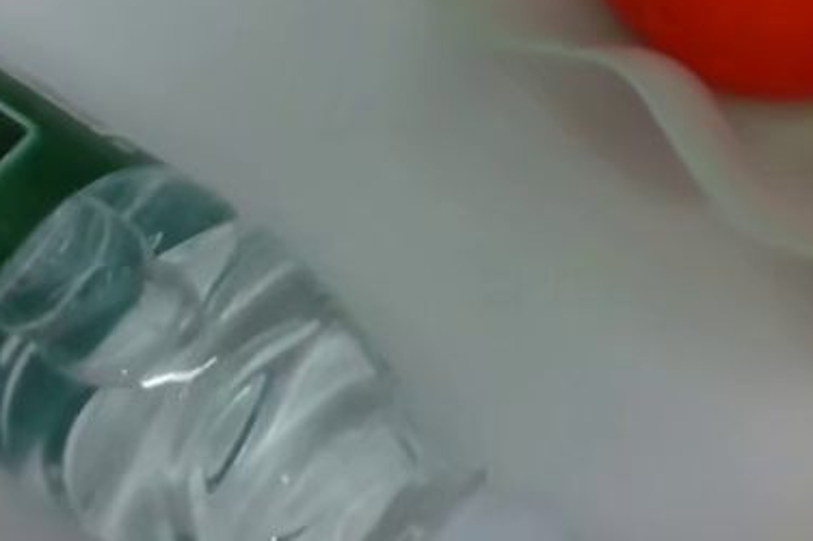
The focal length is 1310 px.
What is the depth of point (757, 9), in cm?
23.4
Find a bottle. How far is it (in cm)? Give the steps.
Position in the image: (141, 355)
Edge pixels: (19, 476), (227, 205)
Apparent size = sqrt((227 - 19)^2 + (476 - 205)^2) = 342 px
Actual size ≈ 5.6 cm
Distance from the camera = focal length * actual size / apparent size = 1310 * 5.6 / 342 = 21.5 cm
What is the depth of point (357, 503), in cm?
20.1
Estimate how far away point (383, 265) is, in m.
0.266
